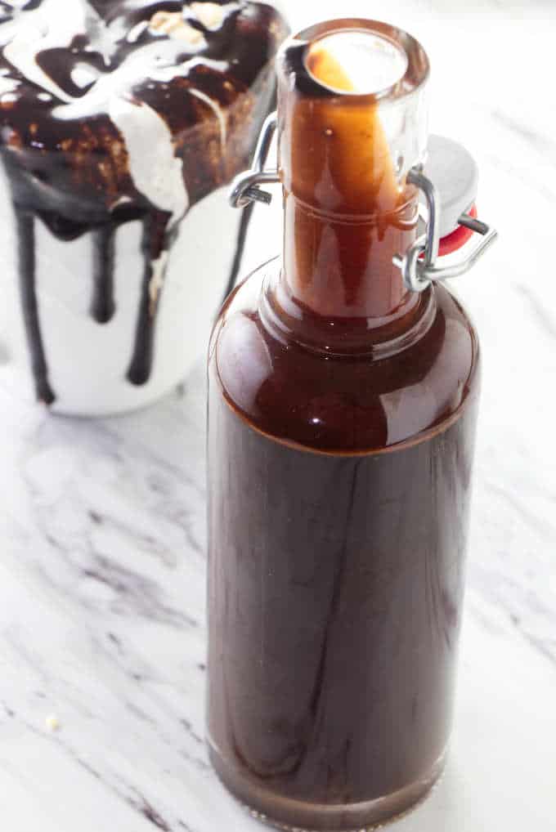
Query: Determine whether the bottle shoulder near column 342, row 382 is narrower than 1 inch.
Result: Nope
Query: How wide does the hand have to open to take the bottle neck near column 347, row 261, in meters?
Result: 0.03 meters
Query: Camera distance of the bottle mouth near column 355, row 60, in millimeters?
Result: 422 millimeters
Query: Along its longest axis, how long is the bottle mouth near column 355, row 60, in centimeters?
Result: 3 centimeters
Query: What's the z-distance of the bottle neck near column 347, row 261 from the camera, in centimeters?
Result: 44 centimeters
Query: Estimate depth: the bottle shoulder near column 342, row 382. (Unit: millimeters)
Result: 450 millimeters
